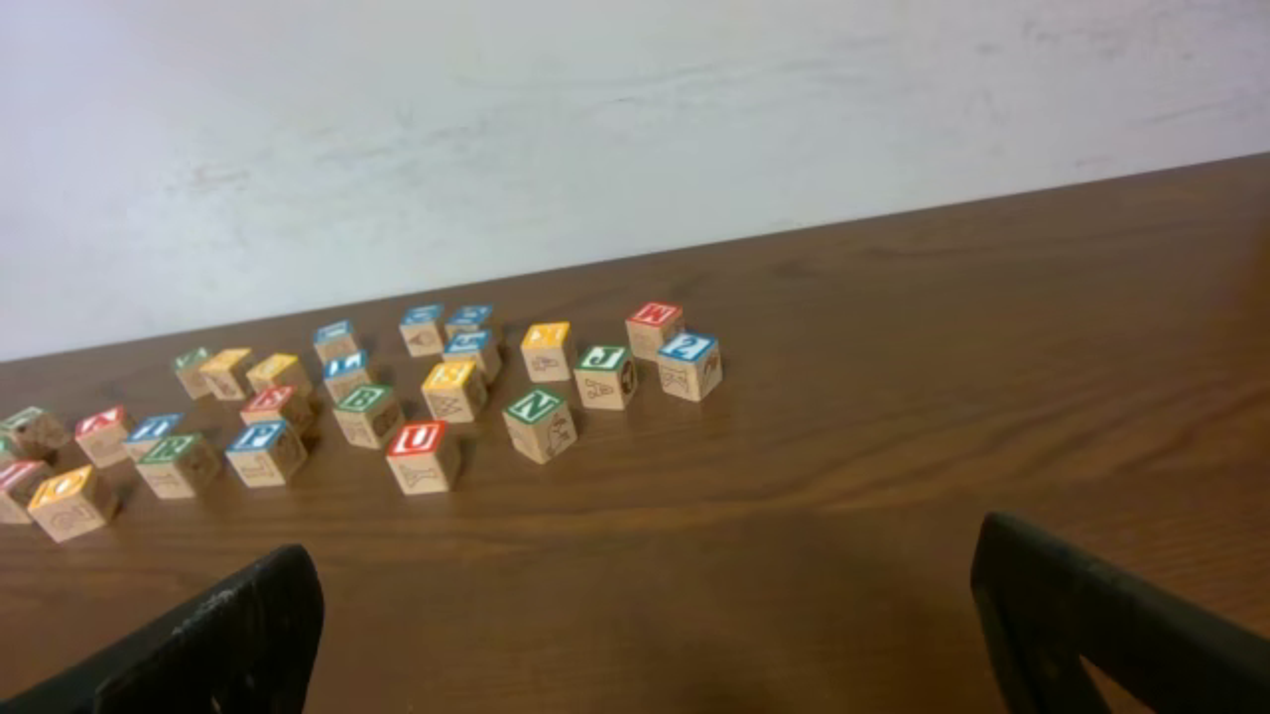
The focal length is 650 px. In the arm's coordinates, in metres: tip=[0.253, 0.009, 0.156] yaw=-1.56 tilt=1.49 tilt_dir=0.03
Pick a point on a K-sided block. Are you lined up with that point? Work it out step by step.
K-sided block: at (425, 449)
Where the gripper would land if it went straight down: below the picture
Gap right in the picture ≈ -0.143 m
Gap up in the picture ≈ 0.225 m
Picture right, in the arm's axes = (cos(yaw), sin(yaw)) = (cos(-1.56), sin(-1.56)) = (0.011, -1.000)
Picture up, in the arm's axes = (-sin(yaw), cos(yaw)) = (1.000, 0.011)
Move = gap right × picture right + gap up × picture up = -0.143 × (0.011, -1.000) + 0.225 × (1.000, 0.011) = (0.223, 0.145) m
New position = tip + move = (0.253, 0.009) + (0.223, 0.145) = (0.476, 0.154) m
Distance to move = √(0.223² + 0.145²) = 0.266 m
Lined up (within 0.02 m)? 0.266 ≥ 0.02, so no
